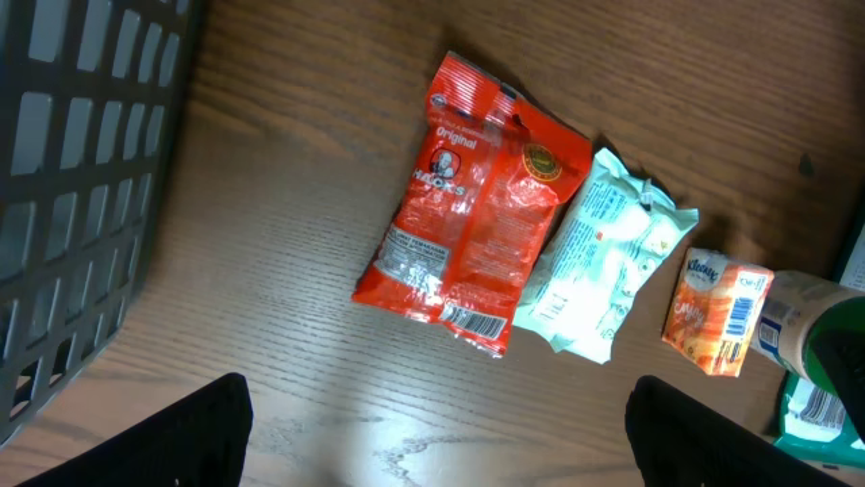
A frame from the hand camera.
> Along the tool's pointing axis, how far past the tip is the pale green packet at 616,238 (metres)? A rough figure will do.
0.19 metres.
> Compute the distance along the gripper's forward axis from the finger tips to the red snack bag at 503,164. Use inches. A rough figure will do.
7 inches.
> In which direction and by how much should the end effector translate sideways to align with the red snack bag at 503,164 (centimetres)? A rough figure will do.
4 centimetres right.
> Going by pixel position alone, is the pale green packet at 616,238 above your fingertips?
Yes.
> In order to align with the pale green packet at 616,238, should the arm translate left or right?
Right.
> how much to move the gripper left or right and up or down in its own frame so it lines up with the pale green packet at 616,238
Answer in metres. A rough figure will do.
0.12 metres right and 0.05 metres down.
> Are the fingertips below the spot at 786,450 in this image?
No.
